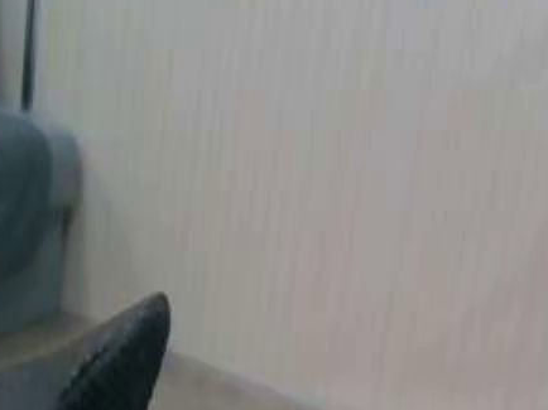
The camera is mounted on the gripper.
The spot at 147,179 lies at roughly 1.3m from the camera.
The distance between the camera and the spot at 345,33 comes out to 1.1m.
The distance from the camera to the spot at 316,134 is 1.1m.
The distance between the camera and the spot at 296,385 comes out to 1.2m.
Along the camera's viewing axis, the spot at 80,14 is 1.3m out.
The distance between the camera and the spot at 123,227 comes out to 1.3m.
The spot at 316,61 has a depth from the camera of 1.1m.
